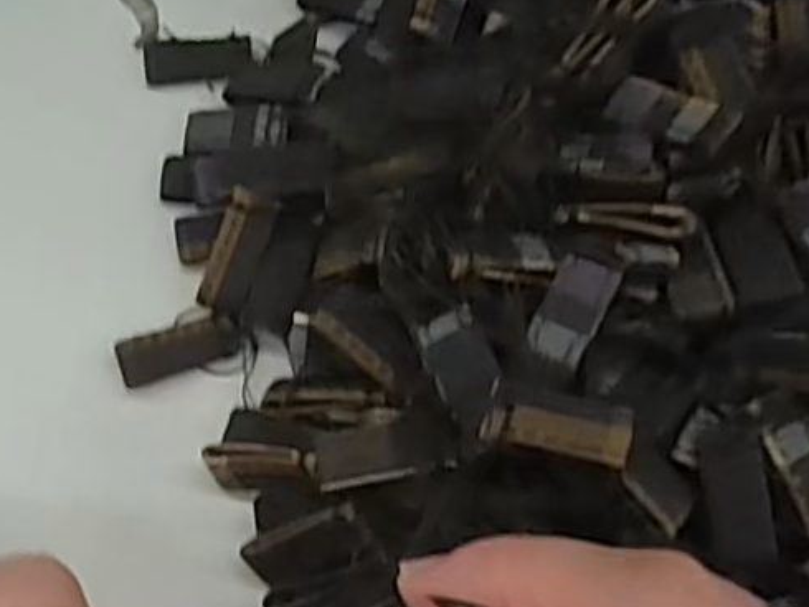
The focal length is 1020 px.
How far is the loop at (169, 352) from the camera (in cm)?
20.0
